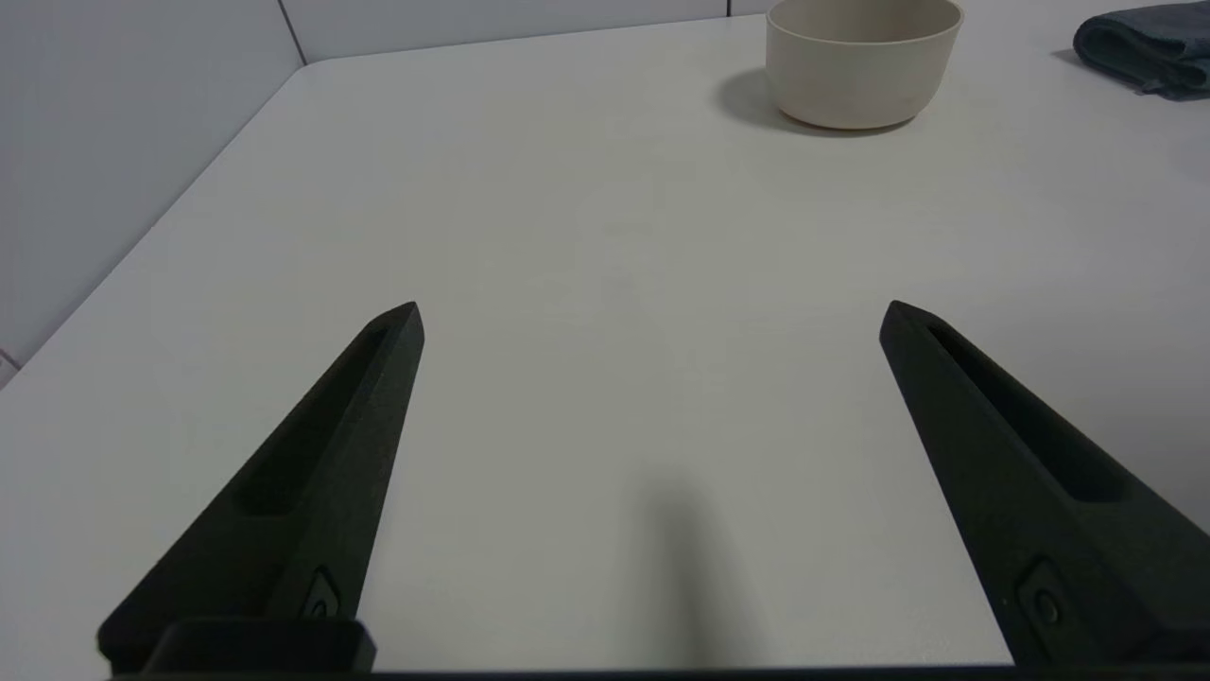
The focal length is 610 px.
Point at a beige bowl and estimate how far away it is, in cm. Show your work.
Position in the image: (855, 50)
Endpoints: (767, 64), (945, 64)
Size in the image = 945 − 767 = 178 px
True size ≈ 10.1 cm
Distance from the camera = focal length × true size / size in the image = 610 × 10.1 / 178 = 34.6 cm
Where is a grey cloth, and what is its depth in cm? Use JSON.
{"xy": [1145, 43], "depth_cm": 38.9}
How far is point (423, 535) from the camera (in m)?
0.20
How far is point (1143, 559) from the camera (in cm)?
6.5
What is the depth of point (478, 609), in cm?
18.3
